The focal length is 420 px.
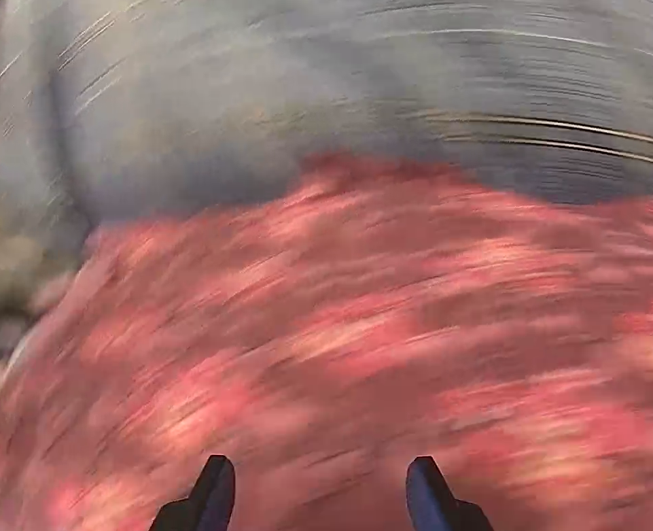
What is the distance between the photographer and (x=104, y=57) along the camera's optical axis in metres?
0.373

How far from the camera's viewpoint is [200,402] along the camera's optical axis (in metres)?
0.192

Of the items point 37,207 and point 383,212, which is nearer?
point 383,212

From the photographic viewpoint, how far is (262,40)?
0.322 meters

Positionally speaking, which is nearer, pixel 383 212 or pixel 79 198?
pixel 383 212

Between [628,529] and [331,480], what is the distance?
0.379 feet

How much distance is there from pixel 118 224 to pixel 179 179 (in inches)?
3.81

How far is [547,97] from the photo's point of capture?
0.262 m

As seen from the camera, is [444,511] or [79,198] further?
[79,198]

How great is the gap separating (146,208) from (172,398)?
279 mm

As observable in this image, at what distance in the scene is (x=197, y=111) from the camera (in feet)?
1.188

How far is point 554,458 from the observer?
128 mm

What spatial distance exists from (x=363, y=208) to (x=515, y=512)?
0.722 ft

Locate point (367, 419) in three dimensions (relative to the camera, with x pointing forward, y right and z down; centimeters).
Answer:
(16.4, 1.7, 6.3)

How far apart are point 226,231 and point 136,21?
0.847 ft

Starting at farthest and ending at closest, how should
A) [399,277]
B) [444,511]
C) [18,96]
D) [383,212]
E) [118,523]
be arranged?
1. [18,96]
2. [383,212]
3. [399,277]
4. [118,523]
5. [444,511]

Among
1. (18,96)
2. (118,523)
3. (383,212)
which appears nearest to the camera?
(118,523)

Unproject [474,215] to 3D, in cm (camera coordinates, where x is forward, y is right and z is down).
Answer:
(27.4, 10.0, -3.7)

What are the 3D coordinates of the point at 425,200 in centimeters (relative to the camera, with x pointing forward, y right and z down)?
(28.9, 6.9, -4.7)

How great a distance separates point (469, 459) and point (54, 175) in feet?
1.703

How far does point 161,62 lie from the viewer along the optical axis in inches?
14.04

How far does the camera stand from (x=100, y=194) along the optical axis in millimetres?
428

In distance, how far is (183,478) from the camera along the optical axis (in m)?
0.157
